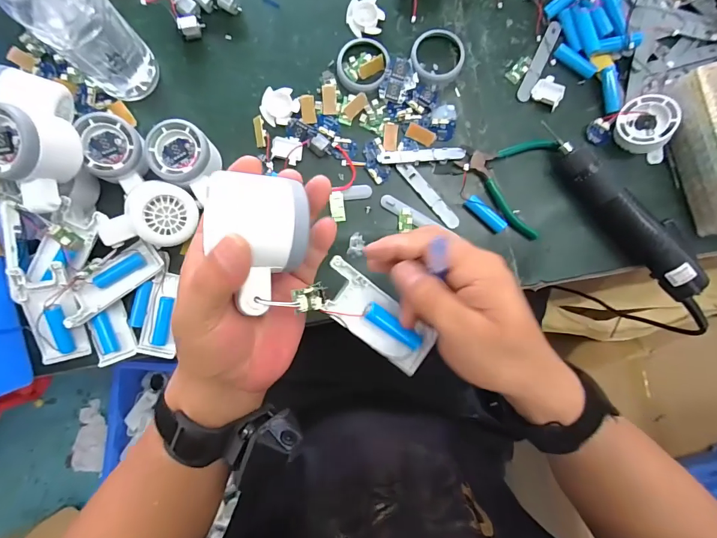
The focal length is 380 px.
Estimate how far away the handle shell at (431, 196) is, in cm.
41.6
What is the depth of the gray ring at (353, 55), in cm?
41.2
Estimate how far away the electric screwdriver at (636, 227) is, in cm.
40.4
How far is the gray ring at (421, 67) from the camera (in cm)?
41.8
